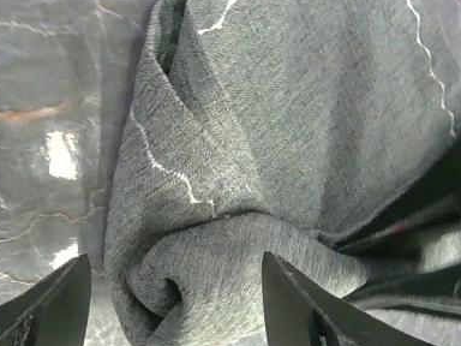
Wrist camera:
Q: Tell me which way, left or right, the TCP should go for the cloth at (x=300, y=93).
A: right
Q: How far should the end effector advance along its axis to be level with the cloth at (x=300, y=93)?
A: roughly 10cm
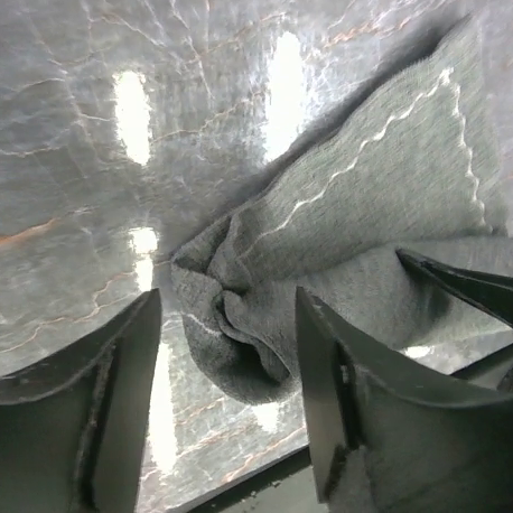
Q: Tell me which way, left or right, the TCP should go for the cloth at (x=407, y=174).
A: right
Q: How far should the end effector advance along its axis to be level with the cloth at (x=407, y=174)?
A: roughly 10cm
